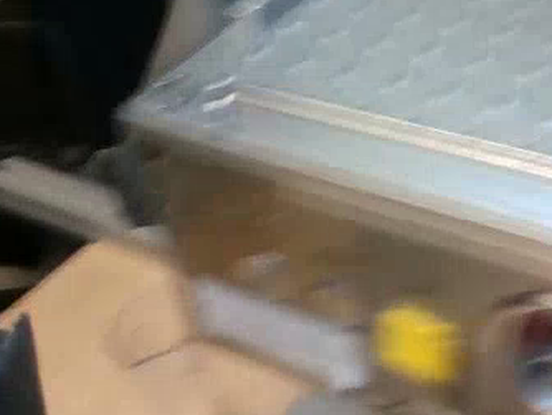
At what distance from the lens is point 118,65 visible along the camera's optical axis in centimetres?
132.7

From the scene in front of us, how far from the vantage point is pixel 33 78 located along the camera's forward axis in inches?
54.75

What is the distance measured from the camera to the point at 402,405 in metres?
0.31

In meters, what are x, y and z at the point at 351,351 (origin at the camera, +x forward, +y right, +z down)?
(0.317, 0.024, 0.045)

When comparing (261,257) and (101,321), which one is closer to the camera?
(261,257)

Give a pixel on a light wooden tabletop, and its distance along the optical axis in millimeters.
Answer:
(116, 356), 725 millimeters

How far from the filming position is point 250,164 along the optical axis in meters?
0.30

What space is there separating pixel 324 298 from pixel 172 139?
0.223 ft

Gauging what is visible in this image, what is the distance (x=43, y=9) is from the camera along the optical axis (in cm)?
119.3

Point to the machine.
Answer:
(488, 25)

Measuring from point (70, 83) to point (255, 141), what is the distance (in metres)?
1.00

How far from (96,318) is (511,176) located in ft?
1.76

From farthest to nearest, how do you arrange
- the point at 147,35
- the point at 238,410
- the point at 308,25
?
the point at 147,35 > the point at 238,410 > the point at 308,25

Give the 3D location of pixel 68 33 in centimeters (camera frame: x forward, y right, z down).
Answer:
(122.4, -24.5, -20.7)

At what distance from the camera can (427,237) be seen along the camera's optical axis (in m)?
0.27

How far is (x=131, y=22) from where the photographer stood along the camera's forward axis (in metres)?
1.33

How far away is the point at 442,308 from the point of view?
276 millimetres

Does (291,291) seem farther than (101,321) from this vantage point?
No

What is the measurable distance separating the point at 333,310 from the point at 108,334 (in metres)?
0.46
